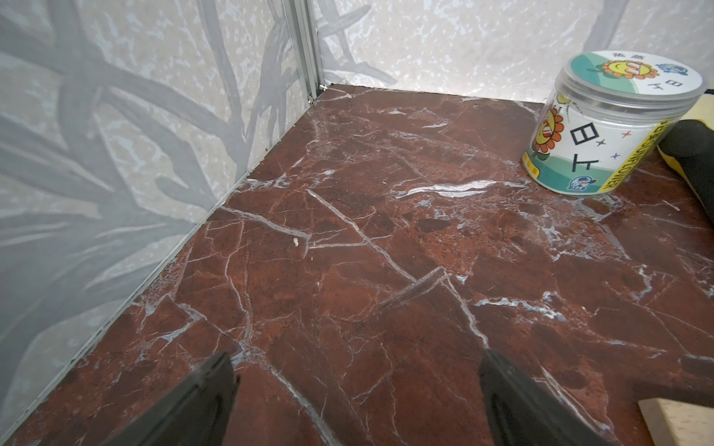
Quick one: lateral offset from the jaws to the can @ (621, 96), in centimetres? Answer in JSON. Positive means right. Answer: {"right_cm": 18.0}
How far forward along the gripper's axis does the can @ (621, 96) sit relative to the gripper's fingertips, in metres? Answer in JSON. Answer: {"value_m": 0.125}
